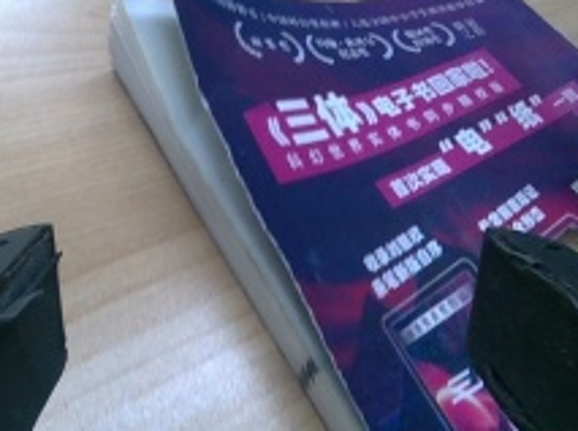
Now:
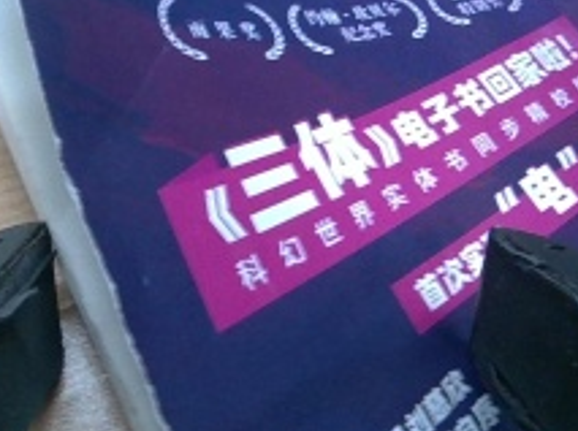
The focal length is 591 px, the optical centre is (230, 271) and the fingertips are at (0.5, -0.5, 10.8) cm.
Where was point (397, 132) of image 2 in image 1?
[375, 107]
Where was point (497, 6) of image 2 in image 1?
[439, 42]
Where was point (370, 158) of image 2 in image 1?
[359, 118]
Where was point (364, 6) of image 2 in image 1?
[352, 39]
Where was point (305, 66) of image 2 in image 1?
[318, 68]
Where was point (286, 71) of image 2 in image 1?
[306, 69]
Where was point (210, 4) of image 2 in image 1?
[261, 29]
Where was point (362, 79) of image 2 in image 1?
[352, 78]
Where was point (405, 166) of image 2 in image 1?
[381, 125]
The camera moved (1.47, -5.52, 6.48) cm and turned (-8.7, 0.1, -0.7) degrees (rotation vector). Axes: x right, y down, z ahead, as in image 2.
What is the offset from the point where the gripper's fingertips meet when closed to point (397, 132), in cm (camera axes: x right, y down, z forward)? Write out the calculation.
Same point in image 1: (375, 107)
Lens distortion: small
Corrected for the turn = (375, 107) rotated by (8.7, -0.1, 0.7) degrees = (385, 7)
Disparity in y = 7 - 132 = -125 px
Pixels from centre = 7 - 271 = -264 px
Depth = (focal length × move down - pixels from centre × move ahead) / disparity = (591 × (-5.52) - (-264) × 6.48) / (-125) = (-3262.32 - (-1710.72)) / (-125) = -1551.6 / (-125) = 12.4 cm
Right of the camera = (x - centre x) × depth / focal length = (397 - 230) × 12.4 / 591 = 3.5 cm
Down from the camera = (y - centre y) × depth / focal length = (132 - 271) × 12.4 / 591 = -2.9 cm
From the fingertips = (right, down, depth) - fingertips = (3.5, -2.9, 12.4) - (0.5, -0.5, 10.8) = (3.0, -2.4, 1.6) cm
Between the fingers? no
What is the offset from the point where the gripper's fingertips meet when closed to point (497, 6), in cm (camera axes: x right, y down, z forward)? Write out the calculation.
Same point in image 1: (439, 42)
Lens distortion: small
Corrected for the turn = (439, 42) rotated by (8.7, -0.1, 0.7) degrees = (457, -66)
Disparity in y = -66 - 6 = -72 px
Pixels from centre = -66 - 271 = -337 px
Depth = (focal length × move down - pixels from centre × move ahead) / disparity = (591 × (-5.52) - (-337) × 6.48) / (-72) = (-3262.32 - (-2183.76)) / (-72) = -1078.56 / (-72) = 15.0 cm
Right of the camera = (x - centre x) × depth / focal length = (497 - 230) × 15.0 / 591 = 6.8 cm
Down from the camera = (y - centre y) × depth / focal length = (6 - 271) × 15.0 / 591 = -6.7 cm
From the fingertips = (right, down, depth) - fingertips = (6.8, -6.7, 15.0) - (0.5, -0.5, 10.8) = (6.3, -6.2, 4.2) cm
Between the fingers? no
